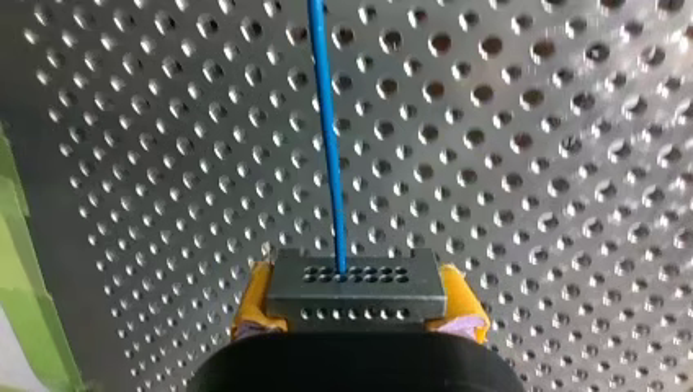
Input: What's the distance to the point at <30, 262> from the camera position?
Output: Approx. 32.0 centimetres
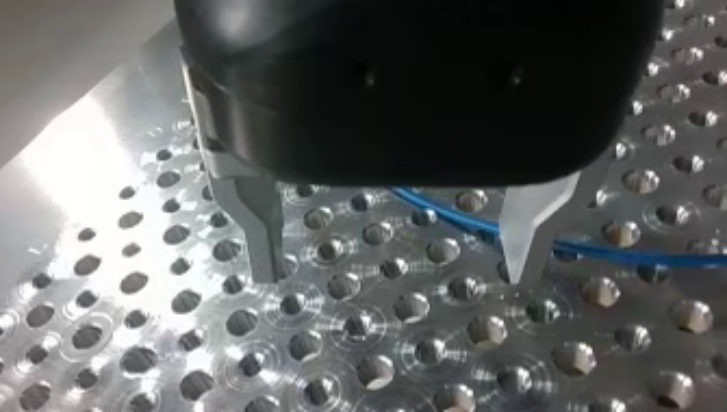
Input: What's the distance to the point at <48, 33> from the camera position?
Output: Approx. 200.6 centimetres
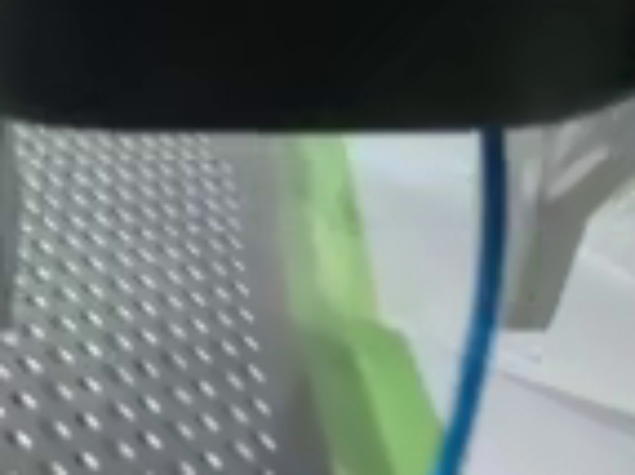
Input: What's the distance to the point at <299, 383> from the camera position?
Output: Approx. 47.8 centimetres
